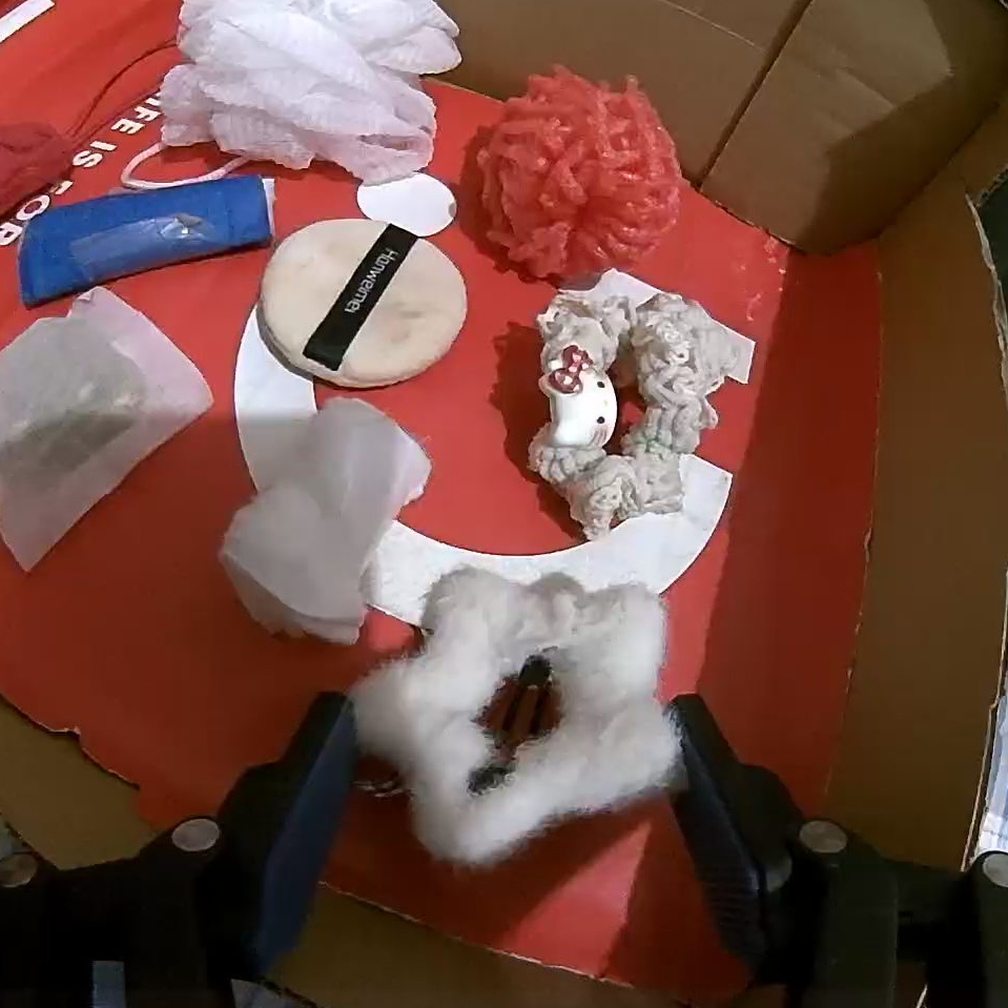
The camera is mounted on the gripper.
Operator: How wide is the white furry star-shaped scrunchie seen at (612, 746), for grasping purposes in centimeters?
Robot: around 5.7 cm
